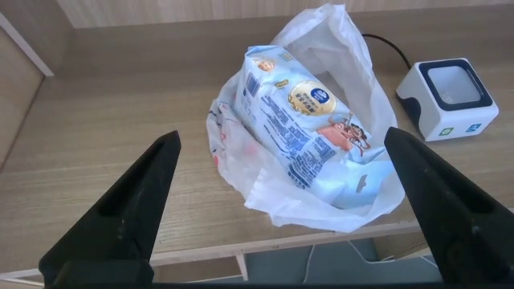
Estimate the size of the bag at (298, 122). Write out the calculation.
Real size ≈ 24.6 cm
Edge pixels: (267, 46), (342, 231)
Size in pixels = √((342 - 267)² + (231 - 46)²) = 200 px
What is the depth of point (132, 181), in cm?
9.4
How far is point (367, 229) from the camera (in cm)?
33.4
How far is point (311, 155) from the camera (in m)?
0.280
